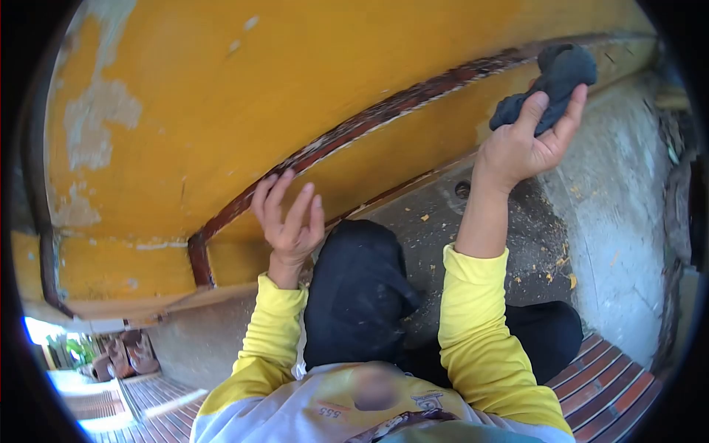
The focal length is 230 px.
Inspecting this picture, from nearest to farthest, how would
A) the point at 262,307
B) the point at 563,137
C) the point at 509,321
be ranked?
the point at 563,137, the point at 509,321, the point at 262,307

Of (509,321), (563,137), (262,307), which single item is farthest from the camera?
(262,307)

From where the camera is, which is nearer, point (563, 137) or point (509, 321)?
point (563, 137)

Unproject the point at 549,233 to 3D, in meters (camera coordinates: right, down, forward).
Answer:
(0.515, 0.053, 0.449)

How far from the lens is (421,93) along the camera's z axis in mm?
234

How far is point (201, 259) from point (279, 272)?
0.17m

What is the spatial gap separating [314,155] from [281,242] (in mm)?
120

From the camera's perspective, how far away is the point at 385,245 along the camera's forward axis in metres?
0.29

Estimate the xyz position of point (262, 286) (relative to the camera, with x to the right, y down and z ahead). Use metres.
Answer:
(-0.154, 0.118, 0.332)

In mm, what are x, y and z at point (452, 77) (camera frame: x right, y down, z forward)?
(112, -163, 219)

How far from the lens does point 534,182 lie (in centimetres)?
48.9

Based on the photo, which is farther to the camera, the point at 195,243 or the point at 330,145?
the point at 195,243

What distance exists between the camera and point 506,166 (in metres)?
0.17

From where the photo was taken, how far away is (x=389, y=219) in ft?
2.10

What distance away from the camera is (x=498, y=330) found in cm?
23.3

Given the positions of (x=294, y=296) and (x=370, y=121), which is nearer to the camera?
(x=370, y=121)

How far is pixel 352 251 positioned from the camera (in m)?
0.28

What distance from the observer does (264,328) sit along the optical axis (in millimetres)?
313

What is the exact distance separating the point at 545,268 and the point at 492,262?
438mm

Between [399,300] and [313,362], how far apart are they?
209 mm

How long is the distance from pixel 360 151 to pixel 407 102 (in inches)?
3.48

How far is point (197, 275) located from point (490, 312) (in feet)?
1.56

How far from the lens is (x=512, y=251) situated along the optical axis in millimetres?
504
